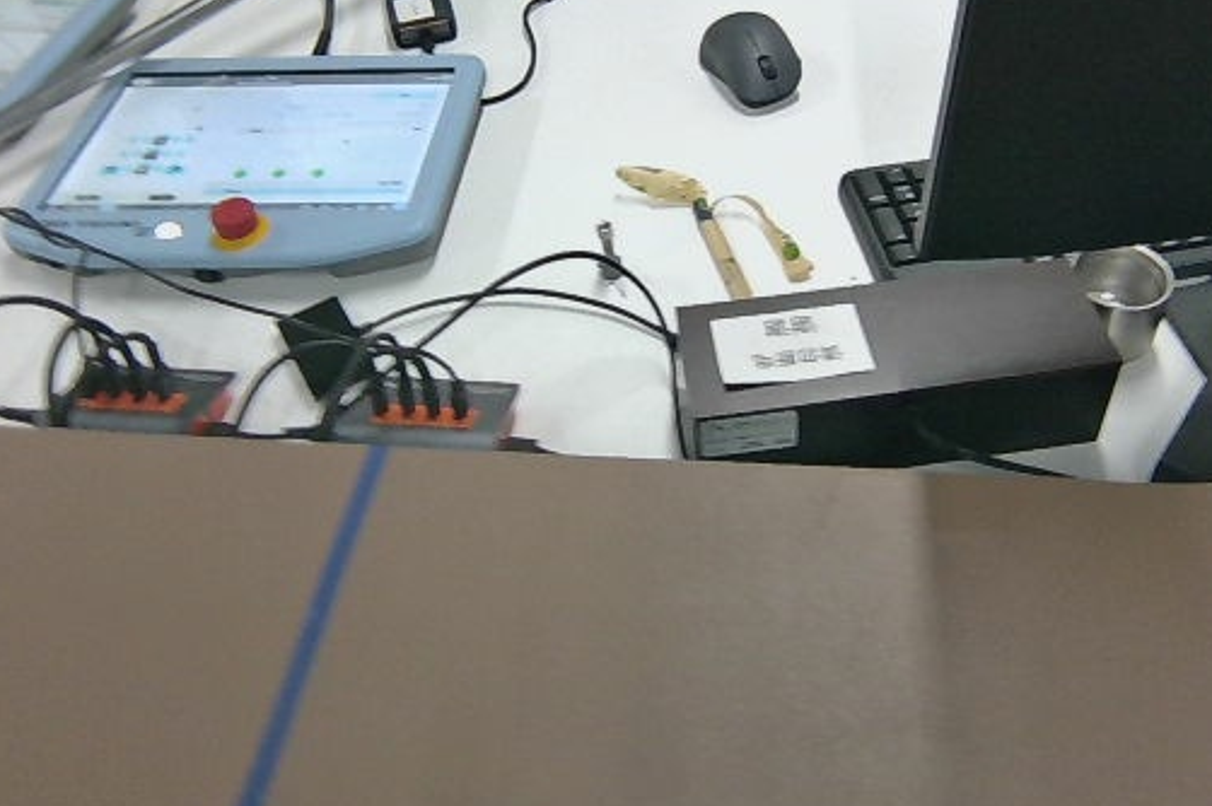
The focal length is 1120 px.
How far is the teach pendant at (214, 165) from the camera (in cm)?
80.8
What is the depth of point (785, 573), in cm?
45.9
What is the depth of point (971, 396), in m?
0.580
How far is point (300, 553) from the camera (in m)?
0.475
